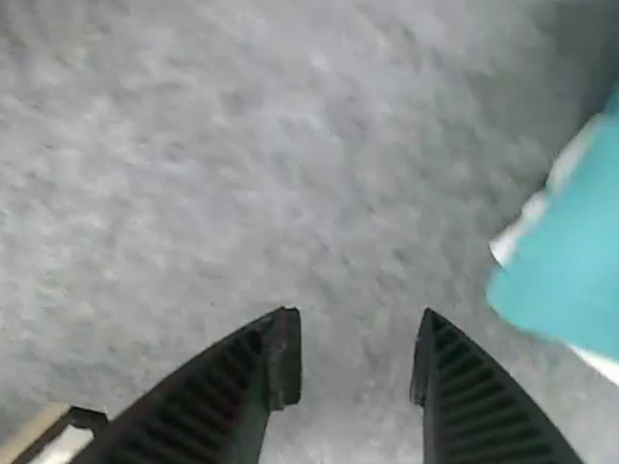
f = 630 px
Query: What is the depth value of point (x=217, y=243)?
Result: 9.0 inches
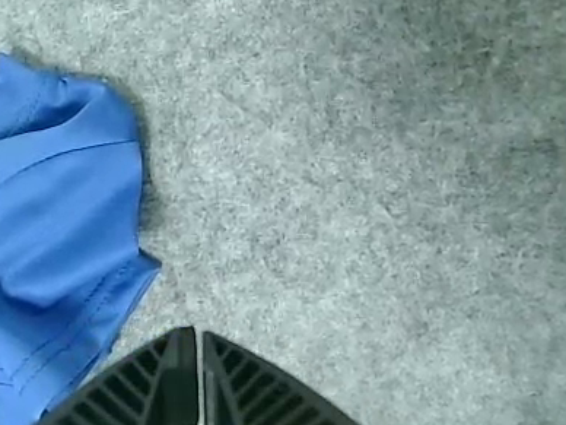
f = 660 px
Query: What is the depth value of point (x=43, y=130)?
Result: 9.5 inches
